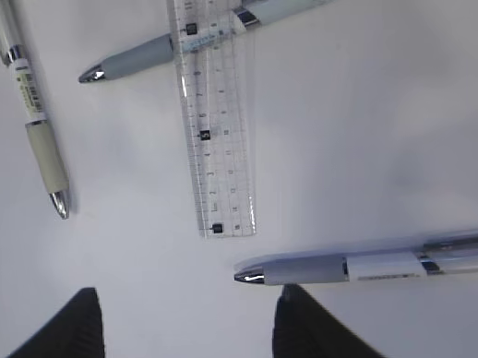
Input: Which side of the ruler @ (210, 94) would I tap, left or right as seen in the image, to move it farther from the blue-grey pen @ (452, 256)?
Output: Right
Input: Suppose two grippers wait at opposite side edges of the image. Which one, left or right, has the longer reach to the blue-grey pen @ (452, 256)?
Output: Left
